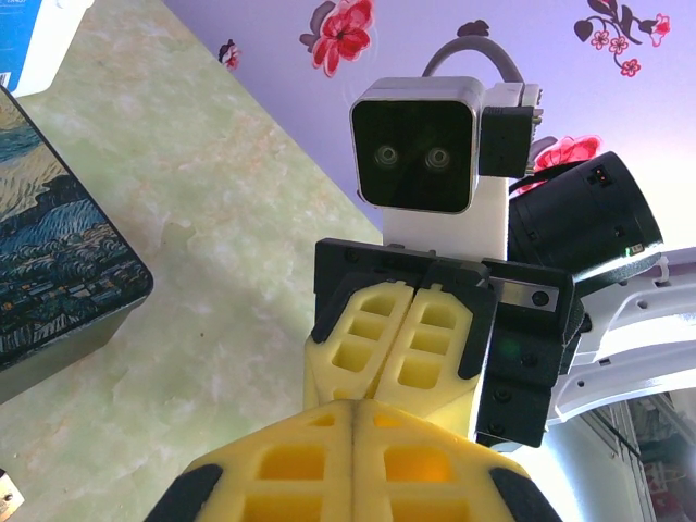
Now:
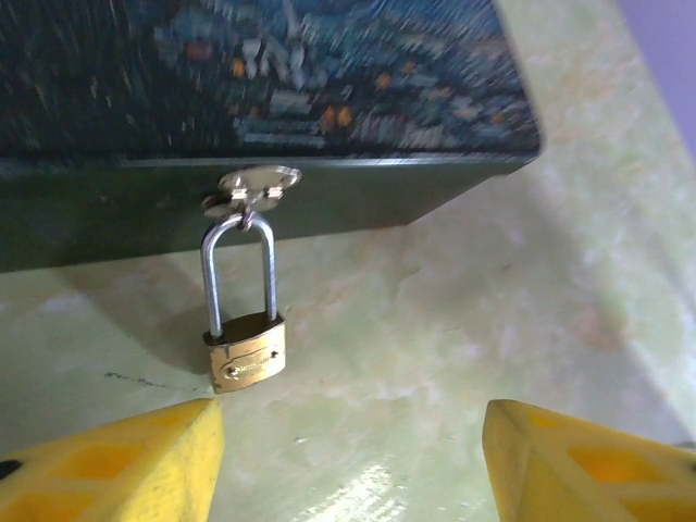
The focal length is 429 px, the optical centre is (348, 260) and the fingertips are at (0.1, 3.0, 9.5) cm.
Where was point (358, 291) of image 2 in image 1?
[78, 412]
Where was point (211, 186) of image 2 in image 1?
out of view
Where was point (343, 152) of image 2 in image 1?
out of view
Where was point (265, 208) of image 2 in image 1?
out of view
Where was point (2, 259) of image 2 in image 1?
out of view
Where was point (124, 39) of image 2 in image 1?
out of view
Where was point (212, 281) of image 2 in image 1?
out of view
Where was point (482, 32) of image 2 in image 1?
[83, 230]
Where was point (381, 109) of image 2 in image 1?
[9, 327]
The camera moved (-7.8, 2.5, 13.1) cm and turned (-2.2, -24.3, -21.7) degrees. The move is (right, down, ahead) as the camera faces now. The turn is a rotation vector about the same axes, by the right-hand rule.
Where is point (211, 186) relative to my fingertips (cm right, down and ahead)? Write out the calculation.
Same point in image 1: out of view, so can't triangulate
Depth by eye: about 11.5 cm
Right of the camera = (x - centre x) * depth / focal length = (211 - 348) * 11.5 / 429 = -3.7 cm
Down from the camera = (y - centre y) * depth / focal length = (186 - 260) * 11.5 / 429 = -2.0 cm
From the fingertips = (right, down, depth) - fingertips = (-3.7, -2.0, 11.5) - (0.1, 3.0, 9.5) = (-3.8, -5.0, 2.0) cm
Between the fingers? no
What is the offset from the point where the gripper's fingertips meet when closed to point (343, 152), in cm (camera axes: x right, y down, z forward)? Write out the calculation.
Same point in image 1: out of view, so can't triangulate
Depth by eye: about 12.2 cm
Right of the camera = (x - centre x) * depth / focal length = (343 - 348) * 12.2 / 429 = -0.1 cm
Down from the camera = (y - centre y) * depth / focal length = (152 - 260) * 12.2 / 429 = -3.1 cm
From the fingertips = (right, down, depth) - fingertips = (-0.1, -3.1, 12.2) - (0.1, 3.0, 9.5) = (-0.2, -6.1, 2.7) cm
Between the fingers? no
